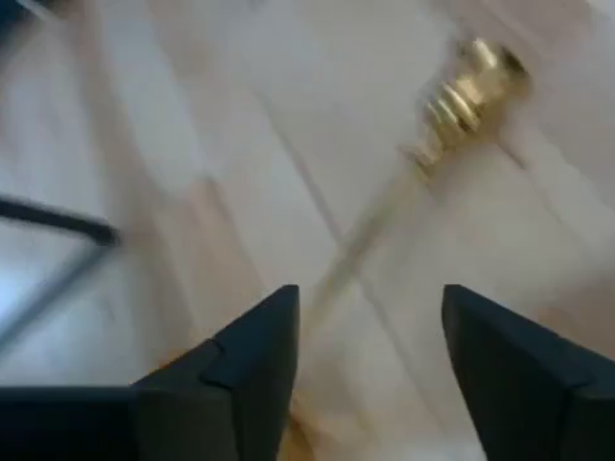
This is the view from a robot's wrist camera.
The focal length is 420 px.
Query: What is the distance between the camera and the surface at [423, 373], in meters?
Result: 0.151
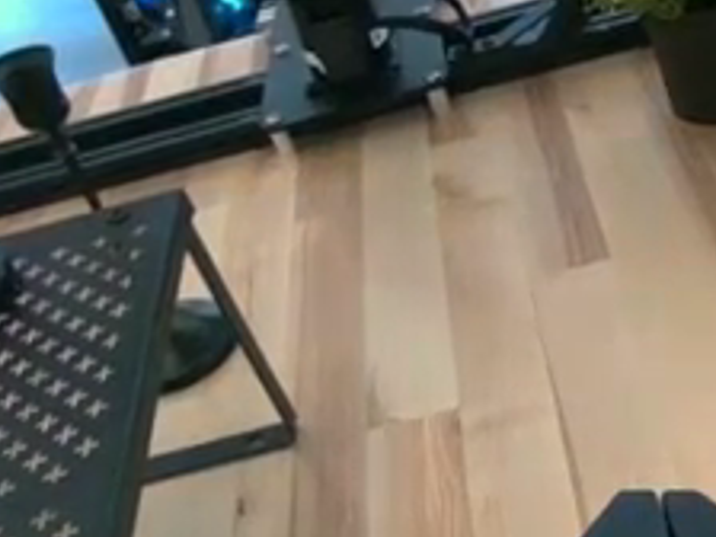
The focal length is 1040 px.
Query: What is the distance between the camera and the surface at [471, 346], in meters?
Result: 0.529
